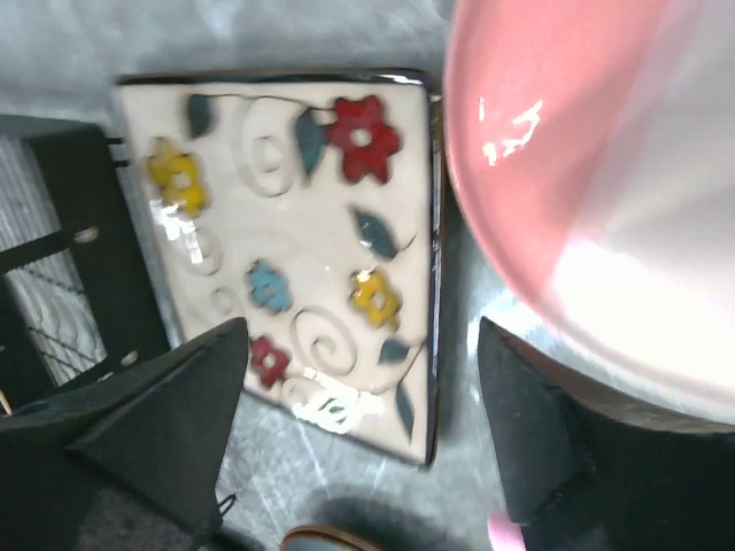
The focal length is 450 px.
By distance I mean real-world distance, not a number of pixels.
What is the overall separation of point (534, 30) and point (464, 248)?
9.0cm

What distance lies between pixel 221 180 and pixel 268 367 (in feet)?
0.423

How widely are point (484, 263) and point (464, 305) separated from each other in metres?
0.026

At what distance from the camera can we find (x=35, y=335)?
0.516 m

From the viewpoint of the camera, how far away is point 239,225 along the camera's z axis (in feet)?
0.873

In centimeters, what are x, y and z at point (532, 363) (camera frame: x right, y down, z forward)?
(3.5, 2.0, 10.1)

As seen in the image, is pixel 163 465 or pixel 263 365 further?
pixel 263 365

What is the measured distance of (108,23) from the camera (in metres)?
0.268

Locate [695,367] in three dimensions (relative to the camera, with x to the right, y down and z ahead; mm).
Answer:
(120, 36, 168)

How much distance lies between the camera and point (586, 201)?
164mm

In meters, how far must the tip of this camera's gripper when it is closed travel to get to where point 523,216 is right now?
0.080

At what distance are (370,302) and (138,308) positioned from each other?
0.601 feet

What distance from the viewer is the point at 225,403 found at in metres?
0.126

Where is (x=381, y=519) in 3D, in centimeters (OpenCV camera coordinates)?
(0.4, 18.5, 33.8)

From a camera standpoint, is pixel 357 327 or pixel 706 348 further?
pixel 357 327

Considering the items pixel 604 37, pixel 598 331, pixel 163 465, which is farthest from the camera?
pixel 598 331

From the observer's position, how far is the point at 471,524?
0.283 meters

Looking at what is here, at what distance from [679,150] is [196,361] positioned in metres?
0.156

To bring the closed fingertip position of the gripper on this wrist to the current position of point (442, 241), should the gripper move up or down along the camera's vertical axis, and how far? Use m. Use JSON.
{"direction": "up", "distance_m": 0.032}

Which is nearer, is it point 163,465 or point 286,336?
point 163,465

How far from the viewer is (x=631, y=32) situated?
136mm

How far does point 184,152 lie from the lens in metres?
0.263

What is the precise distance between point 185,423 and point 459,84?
5.56 inches

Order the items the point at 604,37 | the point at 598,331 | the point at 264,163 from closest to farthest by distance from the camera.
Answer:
1. the point at 604,37
2. the point at 598,331
3. the point at 264,163

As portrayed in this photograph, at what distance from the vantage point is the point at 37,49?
12.57 inches

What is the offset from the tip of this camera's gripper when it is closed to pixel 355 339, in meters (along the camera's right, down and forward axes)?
(-0.007, 0.018, 0.104)

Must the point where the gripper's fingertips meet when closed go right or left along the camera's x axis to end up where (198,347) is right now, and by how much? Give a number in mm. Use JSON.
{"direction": "left", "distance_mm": 40}
